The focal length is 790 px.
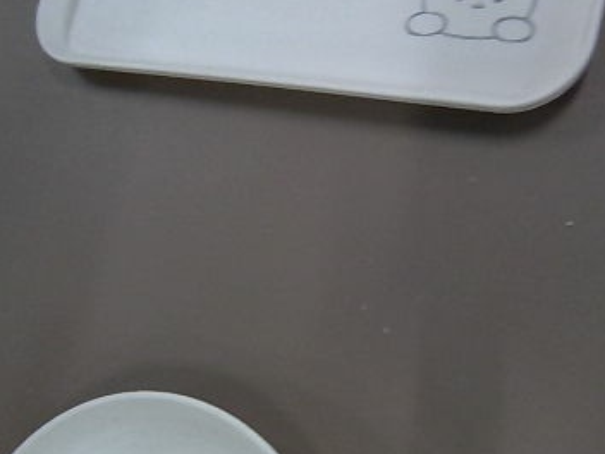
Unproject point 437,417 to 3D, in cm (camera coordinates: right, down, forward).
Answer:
(5.5, 7.8, 31.8)

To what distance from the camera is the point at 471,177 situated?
341 millimetres

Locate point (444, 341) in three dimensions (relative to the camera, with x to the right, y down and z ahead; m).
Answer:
(0.059, 0.048, 0.326)

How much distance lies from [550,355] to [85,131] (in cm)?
27.7

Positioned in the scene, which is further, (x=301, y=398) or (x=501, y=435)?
(x=301, y=398)

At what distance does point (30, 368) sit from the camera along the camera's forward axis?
1.374ft

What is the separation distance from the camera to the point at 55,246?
434mm

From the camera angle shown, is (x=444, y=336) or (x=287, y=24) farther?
(x=287, y=24)

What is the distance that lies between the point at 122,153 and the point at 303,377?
6.39 inches

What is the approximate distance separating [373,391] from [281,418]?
4.5cm

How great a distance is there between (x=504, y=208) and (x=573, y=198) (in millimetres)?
28

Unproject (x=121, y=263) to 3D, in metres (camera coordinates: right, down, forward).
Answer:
(-0.091, 0.019, 0.412)

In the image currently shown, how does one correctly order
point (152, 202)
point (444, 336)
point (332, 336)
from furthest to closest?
point (152, 202) → point (332, 336) → point (444, 336)

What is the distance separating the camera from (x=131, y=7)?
45.6 centimetres

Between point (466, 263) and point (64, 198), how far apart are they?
0.743 ft

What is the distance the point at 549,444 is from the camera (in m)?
0.30

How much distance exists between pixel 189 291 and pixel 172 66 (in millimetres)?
119

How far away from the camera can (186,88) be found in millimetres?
425

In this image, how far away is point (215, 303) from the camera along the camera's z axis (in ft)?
1.25

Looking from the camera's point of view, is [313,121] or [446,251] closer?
[446,251]

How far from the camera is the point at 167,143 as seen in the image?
420mm

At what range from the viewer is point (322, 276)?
0.36m

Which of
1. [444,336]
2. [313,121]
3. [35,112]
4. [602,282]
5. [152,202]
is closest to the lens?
[602,282]
